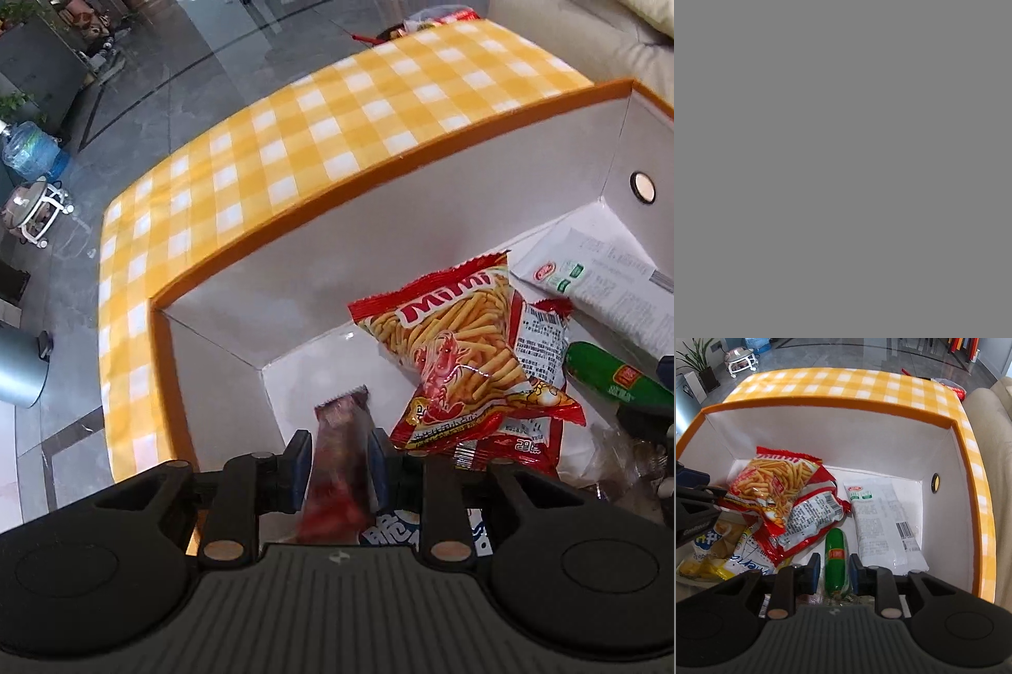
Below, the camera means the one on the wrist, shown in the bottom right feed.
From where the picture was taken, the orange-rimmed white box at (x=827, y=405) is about 17 cm away.
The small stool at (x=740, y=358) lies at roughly 112 cm from the camera.
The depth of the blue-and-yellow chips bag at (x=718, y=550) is 16 cm.
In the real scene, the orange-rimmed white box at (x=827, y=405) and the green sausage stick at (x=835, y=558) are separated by 14 cm, point to point.
